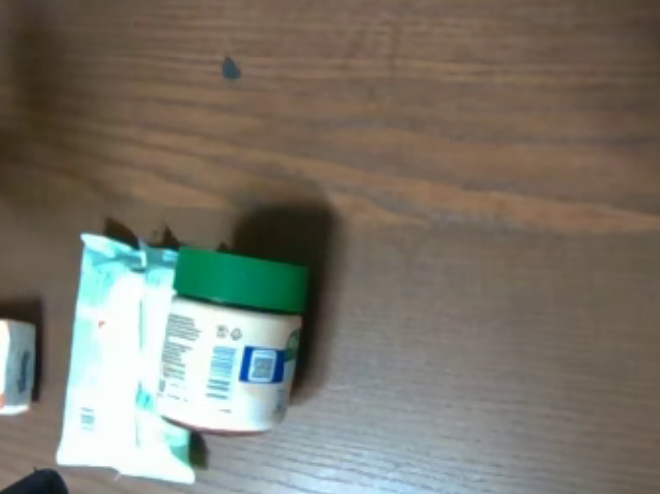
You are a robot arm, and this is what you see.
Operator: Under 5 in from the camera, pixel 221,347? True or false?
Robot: False.
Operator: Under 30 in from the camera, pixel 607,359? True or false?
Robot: True.
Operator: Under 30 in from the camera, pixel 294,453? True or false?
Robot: True.
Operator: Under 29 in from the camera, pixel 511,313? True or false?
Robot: True.
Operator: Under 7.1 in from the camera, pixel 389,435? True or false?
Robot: False.
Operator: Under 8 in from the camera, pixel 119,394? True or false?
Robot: False.
